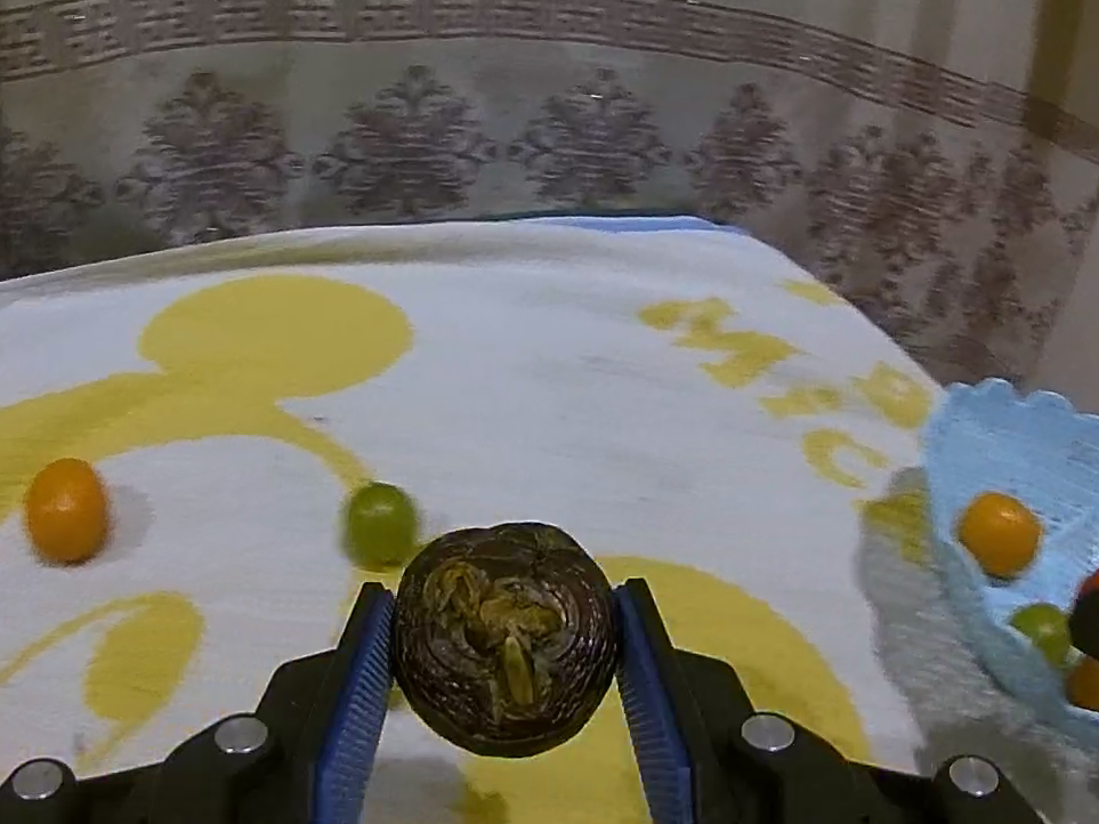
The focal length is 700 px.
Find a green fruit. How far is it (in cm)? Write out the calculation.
Position in the image: (378, 522)
Edge pixels: (342, 527), (420, 527)
Size in pixels = 420 - 342 = 78 px
Real size ≈ 2.9 cm
Depth = focal length * real size / size in pixels = 700 * 2.9 / 78 = 26.0 cm
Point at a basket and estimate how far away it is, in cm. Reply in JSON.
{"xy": [1083, 468], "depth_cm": 28.4}
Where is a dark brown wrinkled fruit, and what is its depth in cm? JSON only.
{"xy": [507, 653], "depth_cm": 9.9}
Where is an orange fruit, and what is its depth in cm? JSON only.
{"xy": [64, 510], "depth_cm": 22.9}
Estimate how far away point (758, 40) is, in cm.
52.8
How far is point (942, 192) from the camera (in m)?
0.569
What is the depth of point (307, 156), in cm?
48.1
